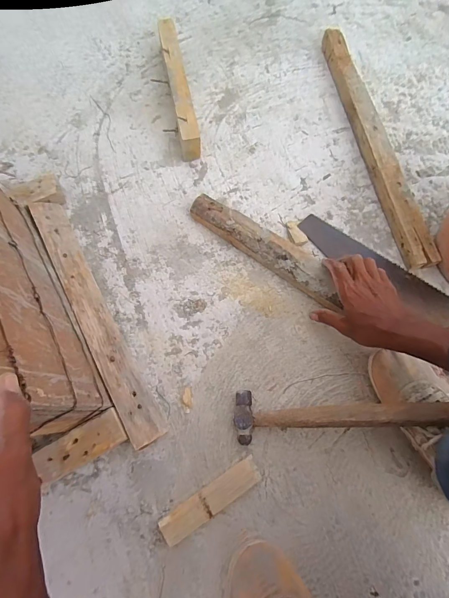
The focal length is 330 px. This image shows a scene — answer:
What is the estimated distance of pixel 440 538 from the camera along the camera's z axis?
0.474 meters

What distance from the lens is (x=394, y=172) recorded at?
2.052ft

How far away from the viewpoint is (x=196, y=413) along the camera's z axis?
521 mm

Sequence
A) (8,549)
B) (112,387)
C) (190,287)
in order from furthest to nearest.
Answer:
(190,287) → (112,387) → (8,549)

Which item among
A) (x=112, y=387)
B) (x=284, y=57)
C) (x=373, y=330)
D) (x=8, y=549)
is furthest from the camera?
(x=284, y=57)

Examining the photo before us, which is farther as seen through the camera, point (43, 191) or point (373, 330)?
point (43, 191)

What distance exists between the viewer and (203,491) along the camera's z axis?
18.72 inches

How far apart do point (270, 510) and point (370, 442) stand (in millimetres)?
184

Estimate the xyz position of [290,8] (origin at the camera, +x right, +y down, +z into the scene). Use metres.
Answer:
(0.163, -0.714, 0.804)

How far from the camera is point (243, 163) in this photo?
0.674m

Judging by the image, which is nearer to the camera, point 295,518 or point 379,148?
point 295,518

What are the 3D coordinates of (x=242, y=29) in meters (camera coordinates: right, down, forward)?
(0.043, -0.648, 0.784)

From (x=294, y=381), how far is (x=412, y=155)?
53.6 centimetres

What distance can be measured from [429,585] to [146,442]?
1.455 ft

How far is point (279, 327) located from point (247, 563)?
335 millimetres

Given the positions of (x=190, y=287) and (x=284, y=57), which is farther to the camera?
(x=284, y=57)

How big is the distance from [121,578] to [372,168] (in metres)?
0.801

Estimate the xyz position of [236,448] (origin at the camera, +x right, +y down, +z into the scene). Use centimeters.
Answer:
(1.9, 23.3, 50.8)

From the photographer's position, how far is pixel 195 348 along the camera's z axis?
555 mm

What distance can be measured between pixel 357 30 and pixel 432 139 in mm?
340

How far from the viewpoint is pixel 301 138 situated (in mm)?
694

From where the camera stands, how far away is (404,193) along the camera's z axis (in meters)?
0.615

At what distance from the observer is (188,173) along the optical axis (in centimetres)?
66.5
